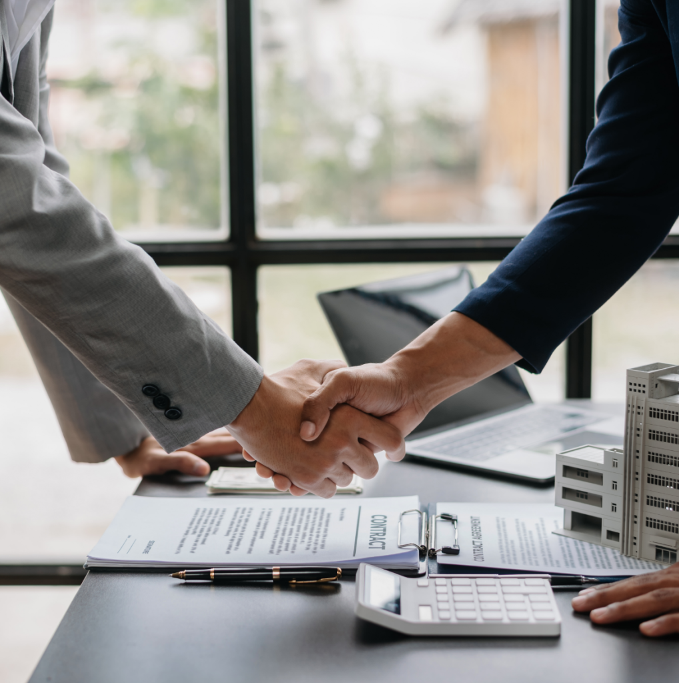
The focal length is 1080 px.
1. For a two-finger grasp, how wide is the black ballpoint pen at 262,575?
Roughly 1 centimeter
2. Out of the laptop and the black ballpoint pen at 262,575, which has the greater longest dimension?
The laptop
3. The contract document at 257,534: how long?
Roughly 27 centimeters
